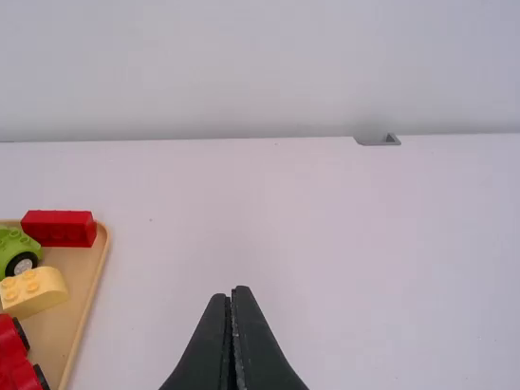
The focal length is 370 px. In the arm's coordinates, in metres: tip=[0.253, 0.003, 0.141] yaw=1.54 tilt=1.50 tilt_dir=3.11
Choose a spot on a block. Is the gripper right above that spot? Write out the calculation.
Block: pixel (32, 291)
Spot straight below the gripper: below the image
Error right in the image ~ -0.159 m
Error up in the image ~ 0.145 m
Image right, in the arm's axes = (cos(yaw), sin(yaw)) = (cos(1.54), sin(1.54)) = (0.031, 1.000)
Image up, in the arm's axes = (-sin(yaw), cos(yaw)) = (-1.000, 0.031)
Move = error right * image right + error up * image up = -0.159 * (0.031, 1.000) + 0.145 * (-1.000, 0.031) = (-0.150, -0.155) m
Target = tip + move = (0.253, 0.003) + (-0.150, -0.155) = (0.103, -0.152) m
Length of the move = sqrt((-0.150)**2 + (-0.155)**2) = 0.216 m
Lined up (within 0.02 m)? 0.216 >= 0.02, so no
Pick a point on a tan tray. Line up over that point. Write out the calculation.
Tan tray: pixel (53, 331)
Spot straight below the gripper: below the image
Error right in the image ~ -0.138 m
Error up in the image ~ 0.122 m
Image right, in the arm's axes = (cos(yaw), sin(yaw)) = (cos(1.54), sin(1.54)) = (0.031, 1.000)
Image up, in the arm's axes = (-sin(yaw), cos(yaw)) = (-1.000, 0.031)
Move = error right * image right + error up * image up = -0.138 * (0.031, 1.000) + 0.122 * (-1.000, 0.031) = (-0.126, -0.134) m
Target = tip + move = (0.253, 0.003) + (-0.126, -0.134) = (0.127, -0.131) m
Length of the move = sqrt((-0.126)**2 + (-0.134)**2) = 0.184 m
Lined up before the move (within 0.02 m)? 0.184 >= 0.02, so no
